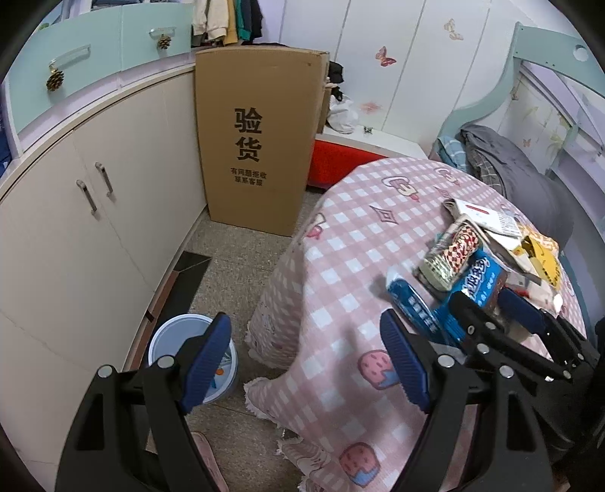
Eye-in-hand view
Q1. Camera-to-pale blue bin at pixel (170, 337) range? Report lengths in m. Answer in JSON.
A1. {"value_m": 0.56}

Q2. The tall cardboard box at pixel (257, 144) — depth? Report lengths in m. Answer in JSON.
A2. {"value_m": 0.78}

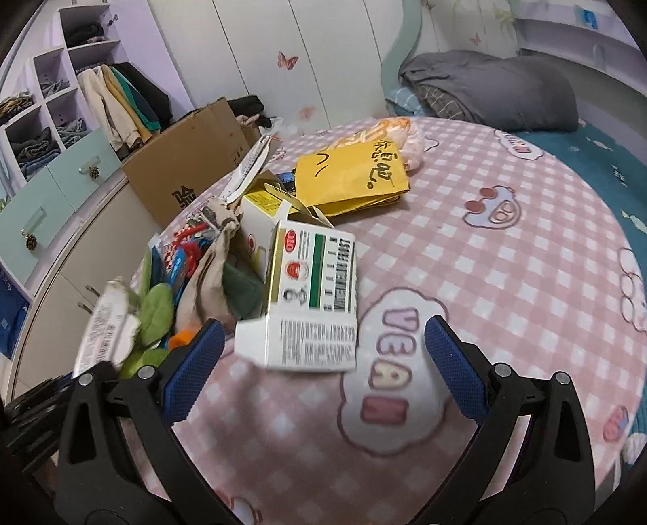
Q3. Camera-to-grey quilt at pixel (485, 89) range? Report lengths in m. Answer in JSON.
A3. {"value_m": 0.67}

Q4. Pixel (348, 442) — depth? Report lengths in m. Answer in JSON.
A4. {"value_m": 0.09}

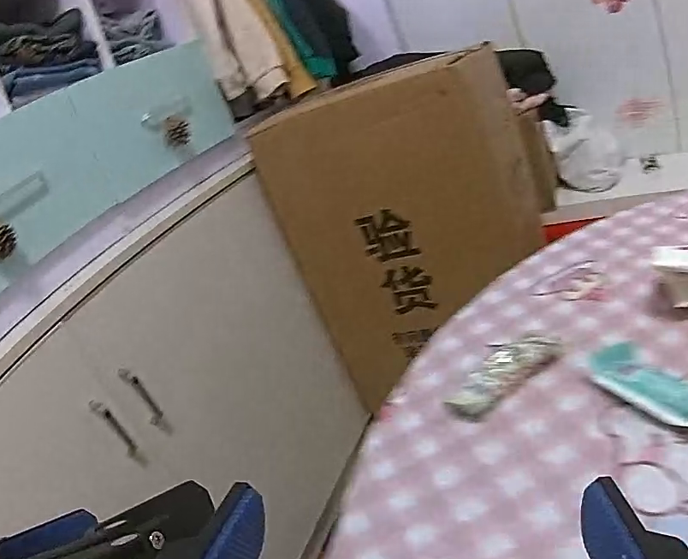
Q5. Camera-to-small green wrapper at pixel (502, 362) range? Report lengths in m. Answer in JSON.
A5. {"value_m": 0.28}

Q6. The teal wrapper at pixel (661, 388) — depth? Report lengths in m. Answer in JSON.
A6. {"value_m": 0.20}

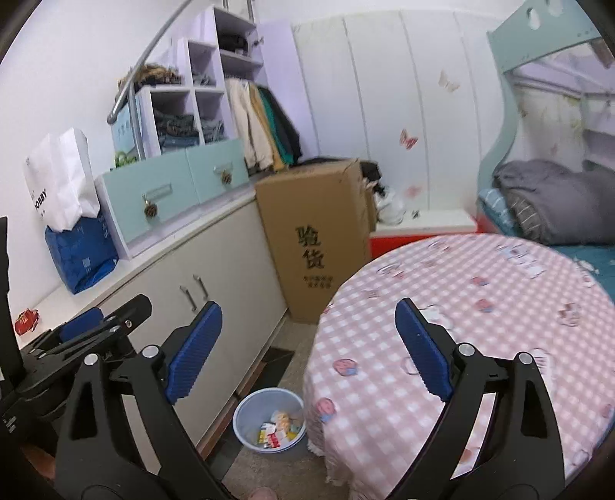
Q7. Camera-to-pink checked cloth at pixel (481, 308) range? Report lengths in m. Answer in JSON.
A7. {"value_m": 0.28}

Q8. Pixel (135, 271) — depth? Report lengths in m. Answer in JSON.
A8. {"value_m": 0.53}

